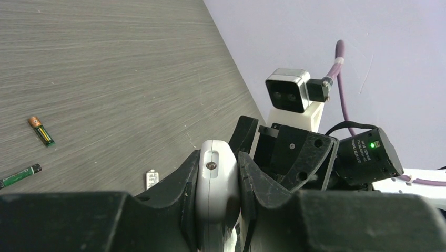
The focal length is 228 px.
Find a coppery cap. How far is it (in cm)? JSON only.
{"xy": [41, 130], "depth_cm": 29.4}
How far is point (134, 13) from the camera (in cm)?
51.0
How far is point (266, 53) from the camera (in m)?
0.76
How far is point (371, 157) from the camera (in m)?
0.25
